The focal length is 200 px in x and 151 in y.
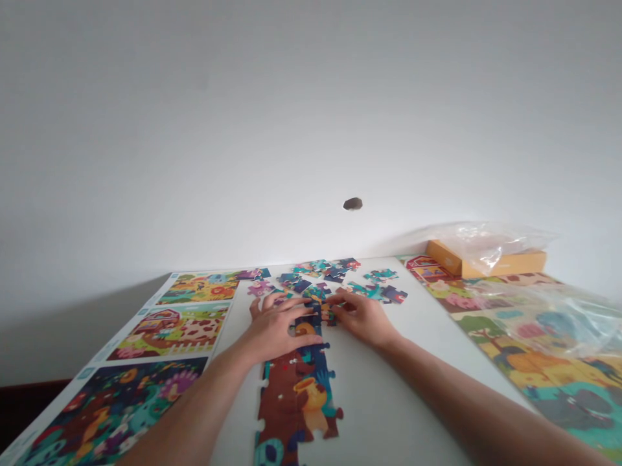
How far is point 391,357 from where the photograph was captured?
0.27 meters

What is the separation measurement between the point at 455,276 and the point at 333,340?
0.34 metres

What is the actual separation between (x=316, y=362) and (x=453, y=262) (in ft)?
1.31

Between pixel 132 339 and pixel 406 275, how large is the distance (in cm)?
54.8

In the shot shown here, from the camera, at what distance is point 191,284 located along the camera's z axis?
0.48 metres

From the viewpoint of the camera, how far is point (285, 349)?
30.0 cm

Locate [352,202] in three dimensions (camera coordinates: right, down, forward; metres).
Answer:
(0.095, -0.092, 0.457)

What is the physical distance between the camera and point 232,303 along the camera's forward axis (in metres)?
0.42

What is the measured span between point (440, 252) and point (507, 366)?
0.967ft

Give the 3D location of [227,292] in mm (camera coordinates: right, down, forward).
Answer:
(-181, 171, 452)

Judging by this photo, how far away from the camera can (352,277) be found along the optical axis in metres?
0.48

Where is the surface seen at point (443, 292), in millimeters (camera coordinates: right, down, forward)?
(284, 168, 422)

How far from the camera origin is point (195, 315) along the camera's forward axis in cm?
39.6

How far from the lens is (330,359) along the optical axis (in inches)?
12.16

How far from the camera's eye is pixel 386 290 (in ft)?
1.40

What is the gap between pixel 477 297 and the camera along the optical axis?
40.0 centimetres

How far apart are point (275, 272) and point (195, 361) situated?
24.6 centimetres

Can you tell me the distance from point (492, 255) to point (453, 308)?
0.525ft
